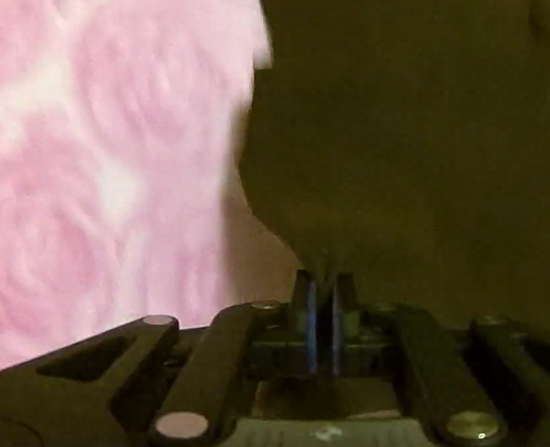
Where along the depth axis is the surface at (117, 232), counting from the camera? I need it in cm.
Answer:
The depth is 23.4 cm.
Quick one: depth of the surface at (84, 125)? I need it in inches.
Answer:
It's 9.4 in away.
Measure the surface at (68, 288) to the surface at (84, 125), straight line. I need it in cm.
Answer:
Looks like 8.2 cm.
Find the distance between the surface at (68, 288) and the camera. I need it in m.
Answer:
0.219 m.
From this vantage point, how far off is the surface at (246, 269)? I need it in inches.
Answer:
Maybe 9.8 in.
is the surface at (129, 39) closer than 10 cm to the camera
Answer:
No.
